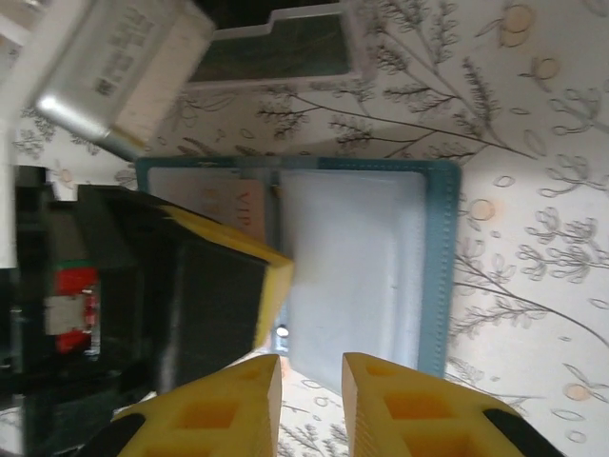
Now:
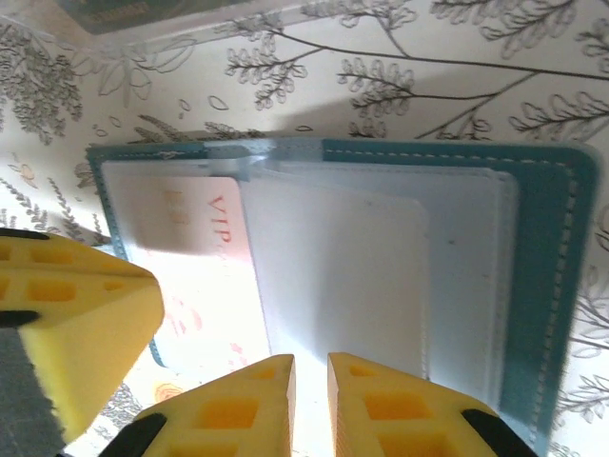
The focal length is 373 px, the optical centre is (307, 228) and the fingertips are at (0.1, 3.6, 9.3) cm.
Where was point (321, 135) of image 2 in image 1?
[317, 156]
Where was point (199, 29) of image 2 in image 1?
[243, 88]
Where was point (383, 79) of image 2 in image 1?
[355, 127]
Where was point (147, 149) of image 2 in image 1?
[188, 160]
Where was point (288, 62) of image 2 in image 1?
[298, 113]
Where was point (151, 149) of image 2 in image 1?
[192, 160]
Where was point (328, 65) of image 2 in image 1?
[323, 117]
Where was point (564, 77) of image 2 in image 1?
[448, 134]
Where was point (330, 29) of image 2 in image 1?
[326, 97]
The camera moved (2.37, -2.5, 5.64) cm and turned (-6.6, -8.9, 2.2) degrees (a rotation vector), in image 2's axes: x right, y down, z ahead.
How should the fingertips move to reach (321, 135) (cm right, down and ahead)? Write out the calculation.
In image 1: (317, 156)
Lens distortion: small
With the camera's turn undone = (317, 156) rotated by (6.6, 8.9, -2.2) degrees = (373, 107)
Disparity in x = 373 − 321 = 52 px
Pixels from centre = 373 − 307 = 66 px
Depth = (focal length × move right − pixels from centre × move ahead) / disparity = (373 × 2.37 − 66 × 5.64) / 52 = (884.01 − 372.24) / 52 = 511.77 / 52 = 9.8 cm
Right of the camera = (x − centre x) × depth / focal length = (321 − 307) × 9.8 / 373 = 0.4 cm
Down from the camera = (y − centre y) × depth / focal length = (135 − 228) × 9.8 / 373 = -2.4 cm
From the fingertips = (right, down, depth) − fingertips = (0.4, -2.4, 9.8) − (0.1, 3.6, 9.3) = (0.3, -6.0, 0.5) cm
If I closed now, would that point be between the fingertips? no
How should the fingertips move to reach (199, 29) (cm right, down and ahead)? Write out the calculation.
In image 1: (243, 88)
Lens distortion: small
With the camera's turn undone = (243, 88) rotated by (6.6, 8.9, -2.2) degrees = (294, 41)
Disparity in x = 294 − 199 = 95 px
Pixels from centre = 294 − 307 = -13 px
Depth = (focal length × move right − pixels from centre × move ahead) / disparity = (373 × 2.37 − (-13) × 5.64) / 95 = (884.01 − (-73.32)) / 95 = 957.33 / 95 = 10.1 cm
Right of the camera = (x − centre x) × depth / focal length = (199 − 307) × 10.1 / 373 = -2.9 cm
Down from the camera = (y − centre y) × depth / focal length = (29 − 228) × 10.1 / 373 = -5.4 cm
From the fingertips = (right, down, depth) − fingertips = (-2.9, -5.4, 10.1) − (0.1, 3.6, 9.3) = (-3.0, -9.0, 0.8) cm
If I closed now, would that point be between the fingertips? no
